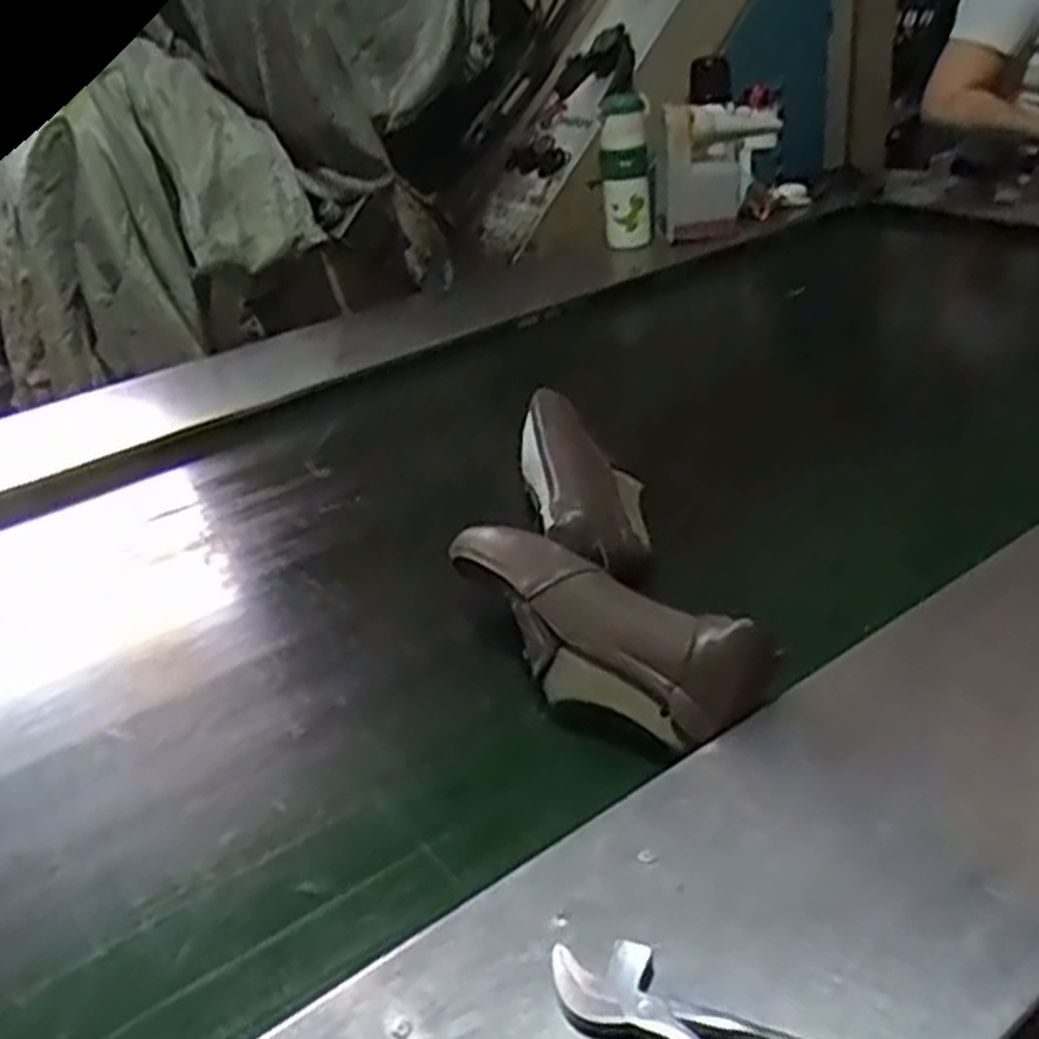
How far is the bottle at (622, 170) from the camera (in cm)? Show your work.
Opposite edges: (620, 93), (630, 249)
Physical size ≈ 23.0 cm
Apparent size = √((630 - 620)² + (249 - 93)²) = 156 px
Focal length ≈ 1030 px
Depth = focal length · physical size / apparent size = 1030 · 23.0 / 156 = 151.9 cm
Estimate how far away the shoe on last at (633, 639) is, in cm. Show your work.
Opposite edges: (449, 548), (771, 680)
Physical size ≈ 24.2 cm
Apparent size = √((771 - 449)² + (680 - 548)²) = 348 px
Depth = focal length · physical size / apparent size = 1030 · 24.2 / 348 = 71.6 cm
